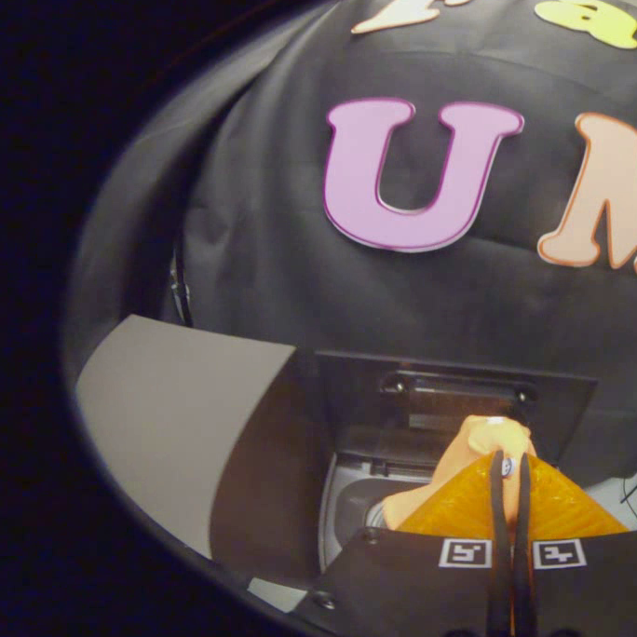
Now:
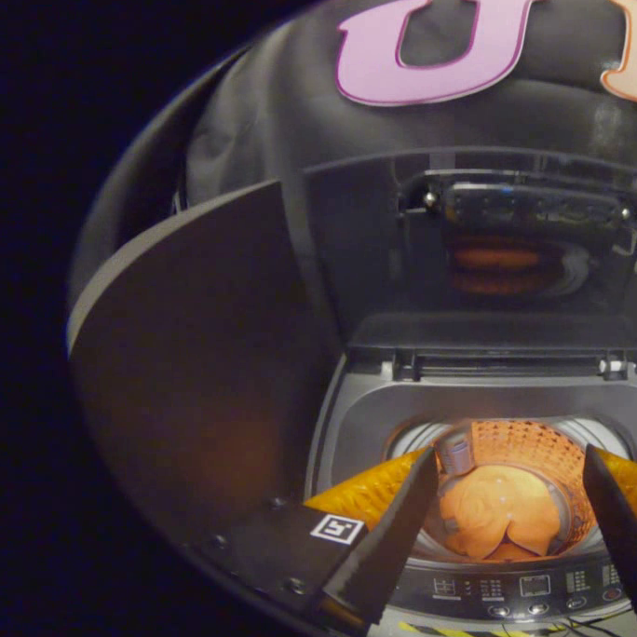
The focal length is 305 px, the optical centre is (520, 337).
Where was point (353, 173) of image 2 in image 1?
[351, 359]
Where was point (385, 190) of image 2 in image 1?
[370, 371]
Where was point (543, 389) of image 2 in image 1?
hidden
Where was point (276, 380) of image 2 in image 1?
[302, 478]
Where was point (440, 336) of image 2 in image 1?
[403, 451]
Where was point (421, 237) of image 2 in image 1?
[392, 404]
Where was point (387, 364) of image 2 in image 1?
[366, 464]
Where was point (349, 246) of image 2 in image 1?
[347, 399]
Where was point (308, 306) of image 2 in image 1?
[315, 428]
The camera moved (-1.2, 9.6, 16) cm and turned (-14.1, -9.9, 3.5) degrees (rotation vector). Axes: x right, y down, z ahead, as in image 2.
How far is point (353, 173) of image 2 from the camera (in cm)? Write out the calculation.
In image 1: (351, 359)
Lens distortion: too large to triangulate
Estimated depth ≈ 16.5 cm
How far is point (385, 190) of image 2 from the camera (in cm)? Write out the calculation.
In image 1: (370, 371)
Lens distortion: too large to triangulate
Estimated depth ≈ 18.0 cm
